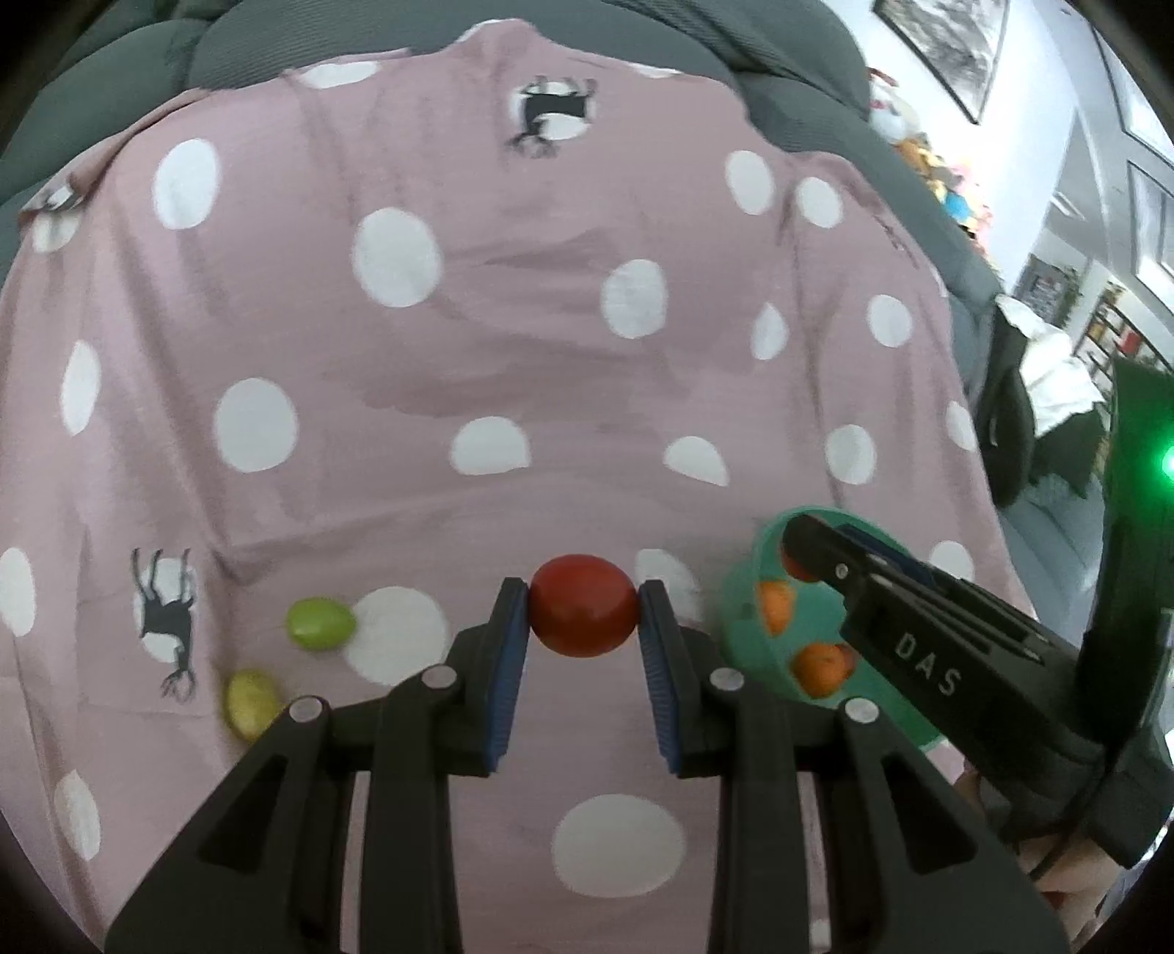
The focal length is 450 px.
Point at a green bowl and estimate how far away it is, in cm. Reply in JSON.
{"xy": [764, 657], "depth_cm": 20.8}
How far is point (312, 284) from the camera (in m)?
0.25
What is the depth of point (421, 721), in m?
0.07
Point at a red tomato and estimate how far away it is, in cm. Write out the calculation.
Pixel: (585, 607)
Endpoints: (584, 555), (584, 657)
Span in the image = 657 - 555 = 102 px
True span: about 2.7 cm
Depth = focal length * true span / span in the image = 450 * 2.7 / 102 = 11.9 cm
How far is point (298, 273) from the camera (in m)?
0.24
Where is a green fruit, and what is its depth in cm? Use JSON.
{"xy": [320, 624], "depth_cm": 21.8}
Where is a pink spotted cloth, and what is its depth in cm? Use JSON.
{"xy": [389, 332], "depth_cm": 28.9}
